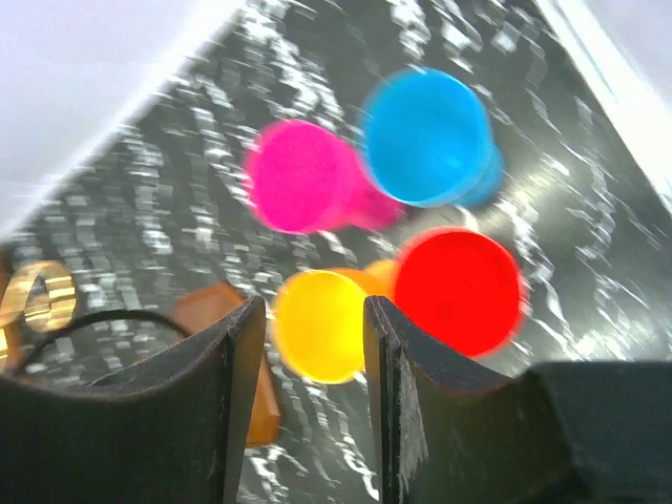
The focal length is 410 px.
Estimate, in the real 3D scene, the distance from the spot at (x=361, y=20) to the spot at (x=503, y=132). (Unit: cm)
I'd say 19.8 centimetres.
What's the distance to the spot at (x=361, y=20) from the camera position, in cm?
Depth: 44.5 centimetres.
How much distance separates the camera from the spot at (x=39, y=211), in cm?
Estimated at 70.4 centimetres.
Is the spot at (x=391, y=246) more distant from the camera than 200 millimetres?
Yes
